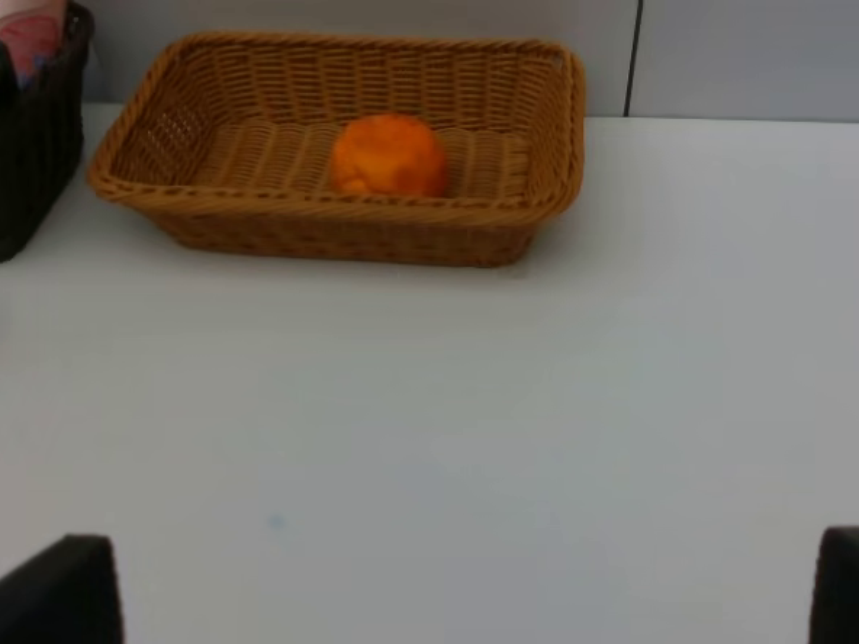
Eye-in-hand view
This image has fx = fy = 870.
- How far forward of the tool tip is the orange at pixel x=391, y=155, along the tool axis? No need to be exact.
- 17 inches.
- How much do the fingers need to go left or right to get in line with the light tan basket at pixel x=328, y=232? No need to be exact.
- 3 inches left.
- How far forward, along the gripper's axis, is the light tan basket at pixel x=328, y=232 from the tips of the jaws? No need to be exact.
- 17 inches.
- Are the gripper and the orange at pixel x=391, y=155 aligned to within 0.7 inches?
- Nope.
